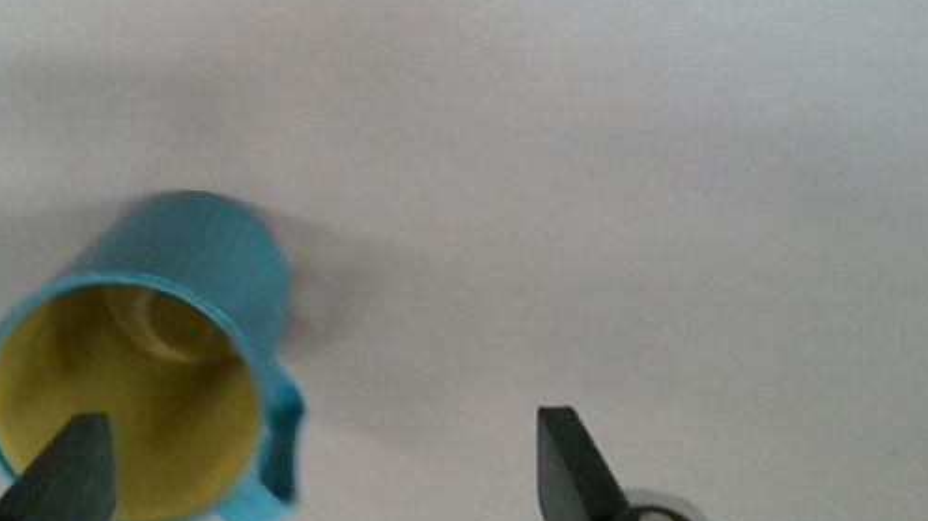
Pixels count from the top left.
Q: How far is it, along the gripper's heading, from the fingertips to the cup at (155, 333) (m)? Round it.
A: 0.12 m
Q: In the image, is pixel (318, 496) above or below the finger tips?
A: below
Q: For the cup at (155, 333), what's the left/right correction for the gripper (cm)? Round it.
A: left: 7 cm
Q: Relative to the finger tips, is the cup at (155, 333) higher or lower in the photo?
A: higher
